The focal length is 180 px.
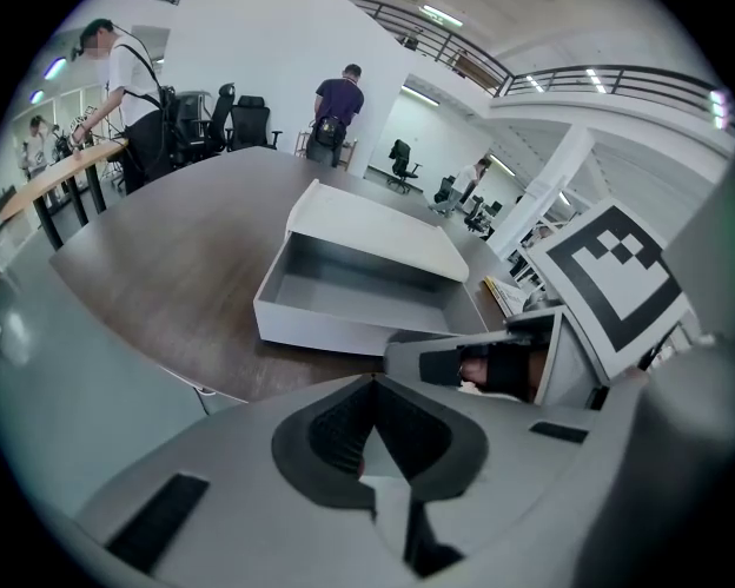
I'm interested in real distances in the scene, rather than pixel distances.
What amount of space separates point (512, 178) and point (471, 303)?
686.7 cm

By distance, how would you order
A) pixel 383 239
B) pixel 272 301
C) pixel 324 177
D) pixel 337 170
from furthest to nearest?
pixel 337 170, pixel 324 177, pixel 383 239, pixel 272 301

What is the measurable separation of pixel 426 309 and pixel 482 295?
0.230m

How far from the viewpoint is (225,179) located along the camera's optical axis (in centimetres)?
31.4

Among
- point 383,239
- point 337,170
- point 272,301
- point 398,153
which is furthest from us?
point 398,153

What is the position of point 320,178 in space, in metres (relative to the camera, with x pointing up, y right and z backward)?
(0.373, -0.151, -0.503)

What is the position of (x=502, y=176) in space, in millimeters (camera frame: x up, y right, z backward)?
(3628, 4162, -4064)

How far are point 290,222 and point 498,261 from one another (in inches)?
33.66

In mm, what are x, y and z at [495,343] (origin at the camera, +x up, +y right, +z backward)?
(-23, 59, -71)

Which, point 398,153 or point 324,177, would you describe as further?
point 398,153

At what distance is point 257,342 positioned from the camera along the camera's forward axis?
15.2 cm

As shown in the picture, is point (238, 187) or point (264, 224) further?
point (238, 187)

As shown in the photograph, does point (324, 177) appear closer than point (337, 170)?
Yes

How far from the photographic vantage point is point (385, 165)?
4.081 metres

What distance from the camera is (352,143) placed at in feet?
6.286

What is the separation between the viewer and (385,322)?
218 millimetres

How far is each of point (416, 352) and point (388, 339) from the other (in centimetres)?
5.1

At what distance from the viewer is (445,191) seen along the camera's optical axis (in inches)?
168.26

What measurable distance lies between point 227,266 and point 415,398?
240 millimetres

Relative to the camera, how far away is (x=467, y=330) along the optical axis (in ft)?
0.718

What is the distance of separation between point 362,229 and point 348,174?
1.953ft

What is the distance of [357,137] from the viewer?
6.243ft

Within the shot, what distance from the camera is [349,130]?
5.919ft
